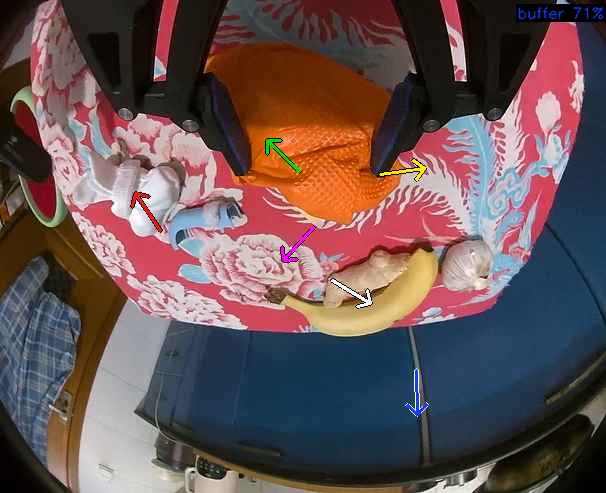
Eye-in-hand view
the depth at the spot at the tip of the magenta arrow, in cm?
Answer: Around 20.4 cm
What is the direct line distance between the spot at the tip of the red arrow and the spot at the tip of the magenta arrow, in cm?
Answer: Around 13.4 cm
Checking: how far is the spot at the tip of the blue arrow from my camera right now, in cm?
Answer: Around 27.2 cm
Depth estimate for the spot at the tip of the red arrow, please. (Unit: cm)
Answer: Around 12.8 cm
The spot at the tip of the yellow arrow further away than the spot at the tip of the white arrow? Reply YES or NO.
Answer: NO
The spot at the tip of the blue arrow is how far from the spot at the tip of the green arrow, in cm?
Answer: Around 43.6 cm
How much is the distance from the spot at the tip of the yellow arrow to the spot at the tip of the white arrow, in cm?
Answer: Around 13.4 cm
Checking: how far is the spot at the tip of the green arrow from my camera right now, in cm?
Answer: Around 9.9 cm
